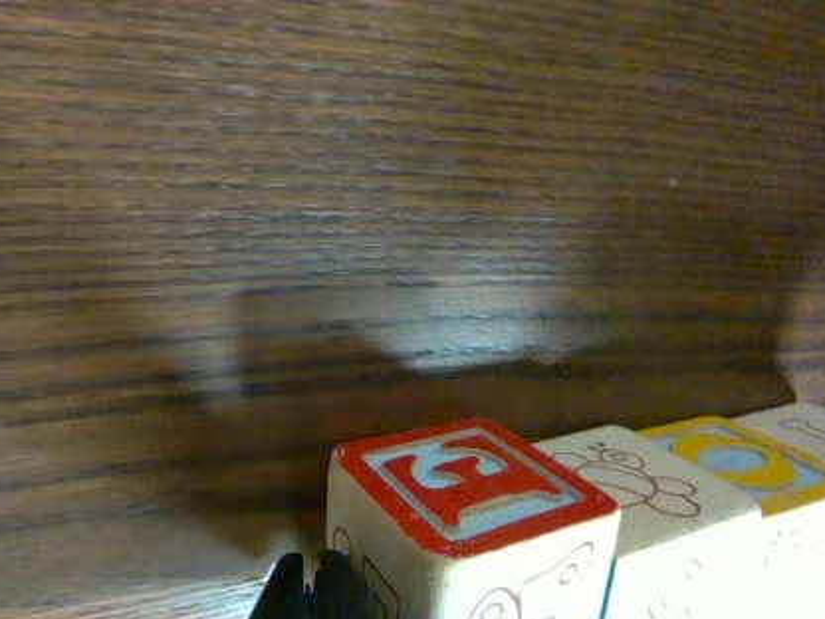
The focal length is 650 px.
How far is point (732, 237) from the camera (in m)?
0.122
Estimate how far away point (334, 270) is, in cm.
9.0
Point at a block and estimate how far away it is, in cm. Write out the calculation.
Position in the image: (472, 528)
Edges: (355, 566), (609, 566)
Size in the image = 609 - 355 = 254 px
True size ~ 3.3 cm
Depth = focal length * true size / size in the image = 650 * 3.3 / 254 = 8.4 cm
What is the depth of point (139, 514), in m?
0.089
